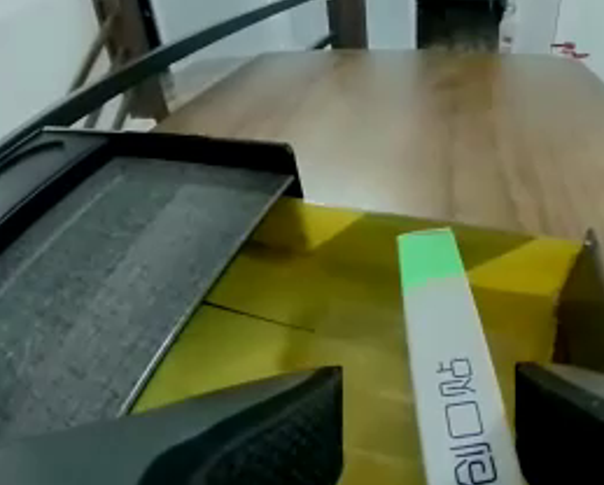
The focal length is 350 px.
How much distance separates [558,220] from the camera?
214mm

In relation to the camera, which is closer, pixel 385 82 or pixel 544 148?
pixel 544 148

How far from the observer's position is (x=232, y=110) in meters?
0.497

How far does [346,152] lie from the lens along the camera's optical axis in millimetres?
347

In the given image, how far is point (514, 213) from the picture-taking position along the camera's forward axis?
0.232 metres

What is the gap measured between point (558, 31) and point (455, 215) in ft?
10.198

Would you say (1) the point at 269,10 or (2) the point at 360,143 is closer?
(2) the point at 360,143

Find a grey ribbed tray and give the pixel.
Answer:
[78, 283]

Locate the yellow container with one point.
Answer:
(532, 273)

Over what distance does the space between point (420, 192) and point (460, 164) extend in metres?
0.056

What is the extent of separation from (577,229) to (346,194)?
188mm

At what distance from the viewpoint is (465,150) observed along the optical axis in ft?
1.005

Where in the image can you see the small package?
(462, 444)

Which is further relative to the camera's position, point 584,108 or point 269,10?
point 269,10

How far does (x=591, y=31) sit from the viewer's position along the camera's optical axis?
4.651ft

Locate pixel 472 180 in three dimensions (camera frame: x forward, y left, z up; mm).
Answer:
(270, -141, 52)

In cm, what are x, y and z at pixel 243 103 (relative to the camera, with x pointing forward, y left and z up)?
(51.1, 9.2, 19.8)

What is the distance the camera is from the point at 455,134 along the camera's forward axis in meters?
0.332

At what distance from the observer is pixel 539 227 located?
0.215 meters

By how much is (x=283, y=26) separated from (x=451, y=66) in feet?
12.561

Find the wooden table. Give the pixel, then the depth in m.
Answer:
[453, 106], 0.380 m
